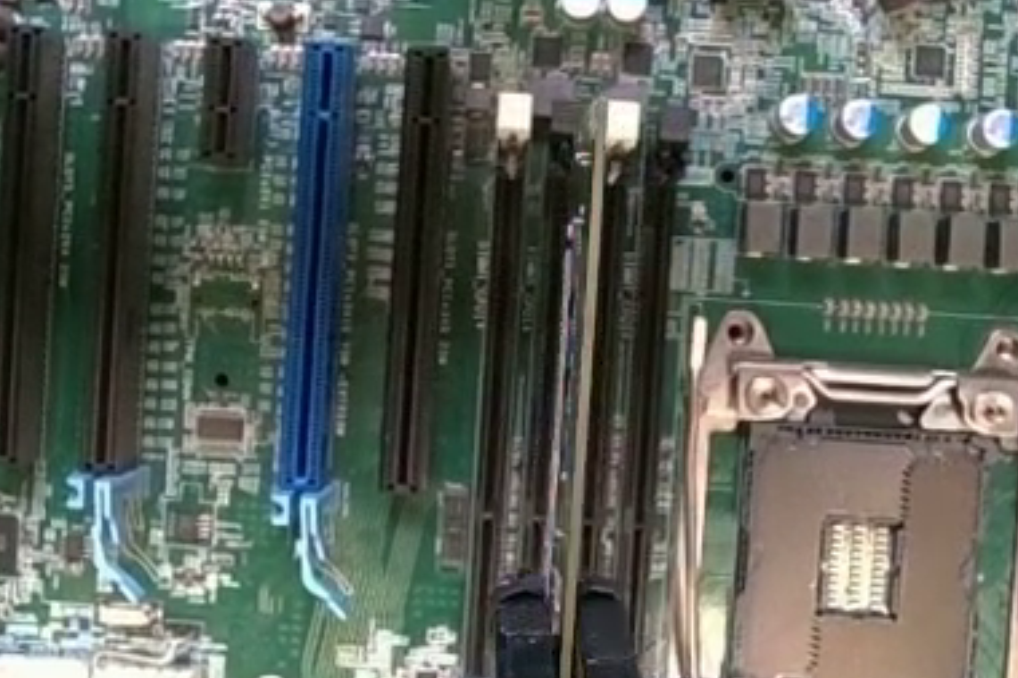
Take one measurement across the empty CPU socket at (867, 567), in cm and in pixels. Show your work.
Actual size ~ 4.8 cm
Opposite edges: (745, 556), (974, 577)
Apparent size = sqrt((974 - 745)**2 + (577 - 556)**2) = 230 px
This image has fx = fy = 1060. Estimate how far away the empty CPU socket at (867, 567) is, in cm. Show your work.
Distance = focal length * actual size / apparent size = 1060 * 4.8 / 230 = 22.1 cm
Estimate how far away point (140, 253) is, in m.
0.22
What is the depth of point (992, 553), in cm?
21.7
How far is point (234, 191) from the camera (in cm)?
21.9
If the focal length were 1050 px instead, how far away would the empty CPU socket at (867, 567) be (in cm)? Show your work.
Distance = focal length * actual size / apparent size = 1050 * 4.8 / 230 = 21.9 cm
